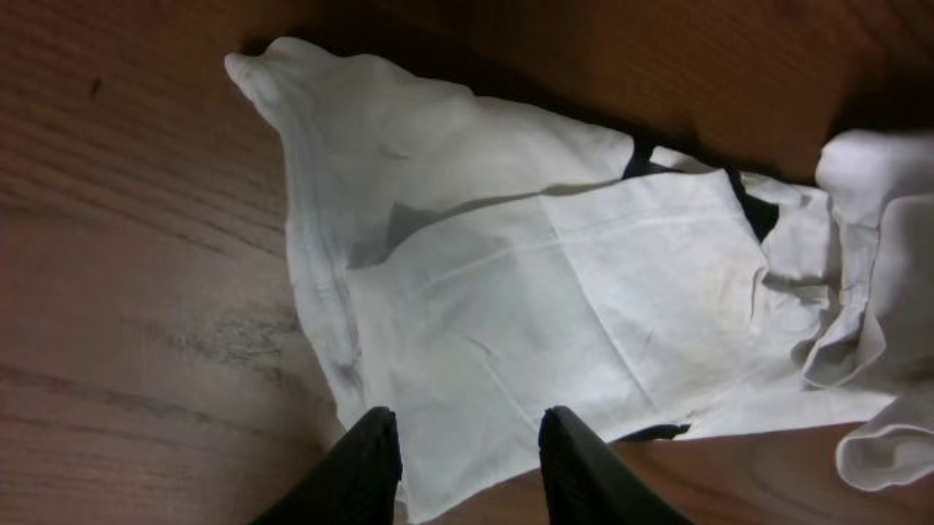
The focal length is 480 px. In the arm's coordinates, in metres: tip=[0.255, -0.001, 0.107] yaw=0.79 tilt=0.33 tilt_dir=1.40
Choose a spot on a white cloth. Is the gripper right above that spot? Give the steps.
White cloth: pixel (520, 285)
Where the gripper would land: (403, 290)
Gap right in the image ≈ 0.047 m
Gap up in the image ≈ -0.001 m
Image right, in the arm's axes = (cos(yaw), sin(yaw)) = (cos(0.79), sin(0.79)) = (0.704, 0.710)
Image up, in the arm's axes = (-sin(yaw), cos(yaw)) = (-0.710, 0.704)
Move = gap right × image right + gap up × image up = 0.047 × (0.704, 0.710) + (-0.001) × (-0.710, 0.704) = (0.034, 0.033) m
Target = tip + move = (0.255, -0.001) + (0.034, 0.033) = (0.289, 0.032) m
Length of the move = √(0.034² + 0.033²) = 0.047 m
Lined up (within 0.02 m)? 0.047 ≥ 0.02, so no
